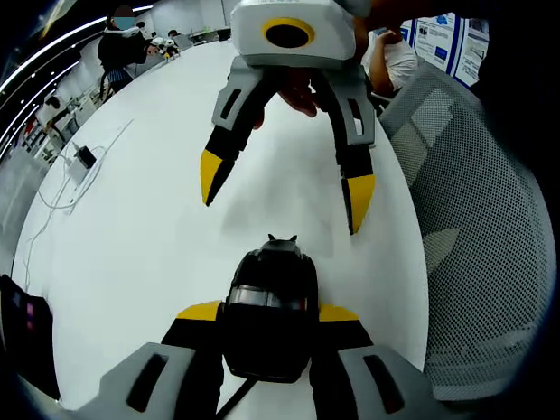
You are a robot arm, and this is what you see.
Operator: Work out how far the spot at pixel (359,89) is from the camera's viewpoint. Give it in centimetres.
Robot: about 11.0 centimetres
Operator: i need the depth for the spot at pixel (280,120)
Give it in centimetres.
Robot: about 28.8 centimetres
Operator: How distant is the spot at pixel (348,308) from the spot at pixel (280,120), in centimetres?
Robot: about 27.9 centimetres
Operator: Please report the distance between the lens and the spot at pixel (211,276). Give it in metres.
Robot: about 0.165 metres
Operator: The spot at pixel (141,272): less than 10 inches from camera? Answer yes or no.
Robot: yes
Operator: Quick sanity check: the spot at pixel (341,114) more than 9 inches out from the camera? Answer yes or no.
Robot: no
